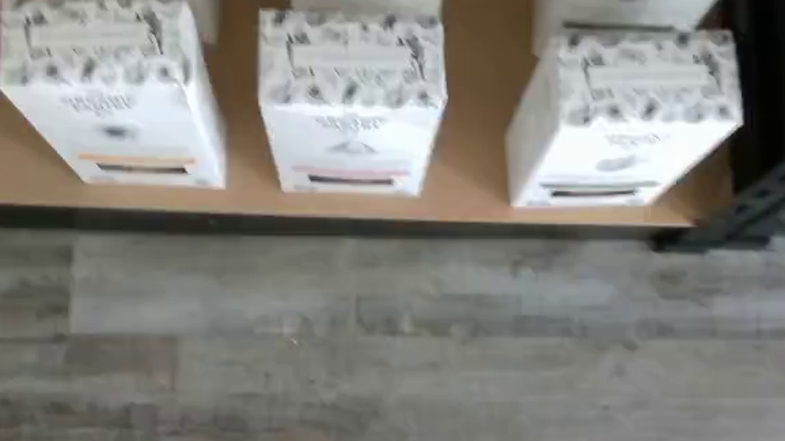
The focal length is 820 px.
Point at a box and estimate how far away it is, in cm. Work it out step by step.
Pixel: (353, 98)
Opposite edges: (259, 101), (444, 105)
Span in pixels = sqrt((444 - 259)^2 + (105 - 101)^2) = 185 px
Actual span: about 12.1 cm
Distance = focal length * actual span / span in pixels = 820 * 12.1 / 185 = 53.6 cm
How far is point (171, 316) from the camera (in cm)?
76.2
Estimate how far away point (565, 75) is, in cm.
53.7
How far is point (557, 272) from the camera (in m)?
0.782
